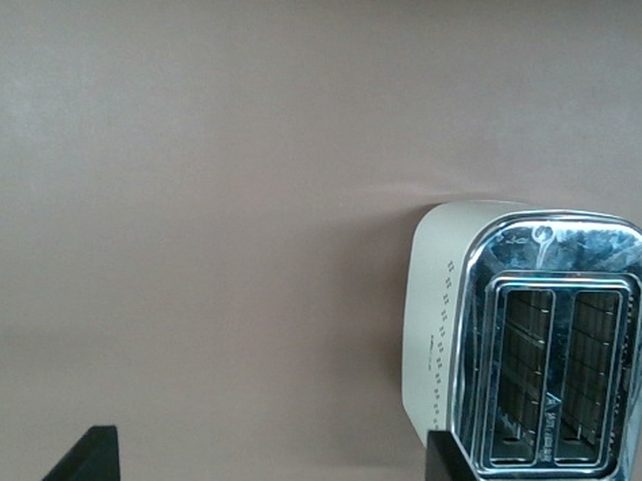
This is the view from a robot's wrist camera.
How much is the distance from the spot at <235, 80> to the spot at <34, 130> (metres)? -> 0.206 m
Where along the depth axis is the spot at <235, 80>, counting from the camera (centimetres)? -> 52.3 cm
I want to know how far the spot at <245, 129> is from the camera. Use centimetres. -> 53.0 cm
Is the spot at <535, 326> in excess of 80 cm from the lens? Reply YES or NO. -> NO
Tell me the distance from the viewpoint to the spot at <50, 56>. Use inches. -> 20.0 in
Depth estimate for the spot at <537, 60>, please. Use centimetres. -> 54.4 cm
